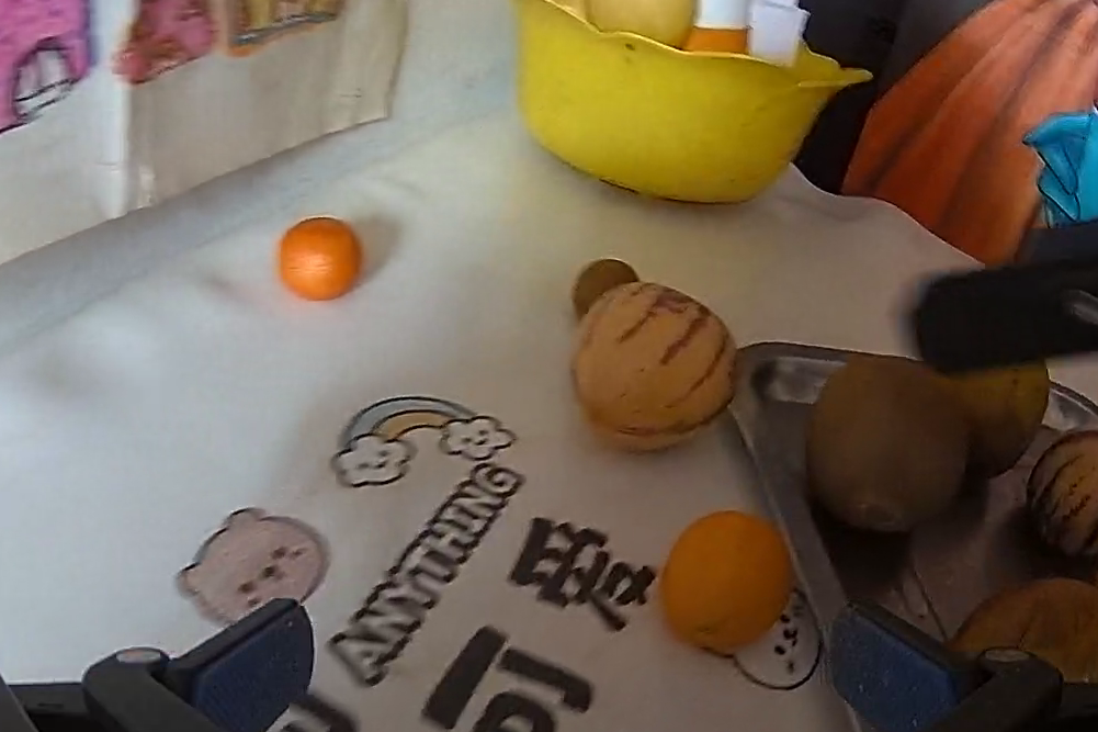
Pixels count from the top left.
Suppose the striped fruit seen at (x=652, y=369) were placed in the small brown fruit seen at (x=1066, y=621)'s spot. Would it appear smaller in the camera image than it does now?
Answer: no
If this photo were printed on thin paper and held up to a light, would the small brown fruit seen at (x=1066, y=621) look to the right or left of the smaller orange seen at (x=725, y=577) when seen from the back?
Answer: left
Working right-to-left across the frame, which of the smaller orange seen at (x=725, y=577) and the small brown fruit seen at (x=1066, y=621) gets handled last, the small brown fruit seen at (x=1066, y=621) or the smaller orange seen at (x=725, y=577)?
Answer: the smaller orange
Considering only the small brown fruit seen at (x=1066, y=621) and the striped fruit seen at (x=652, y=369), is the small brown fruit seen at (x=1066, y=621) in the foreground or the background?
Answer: the foreground
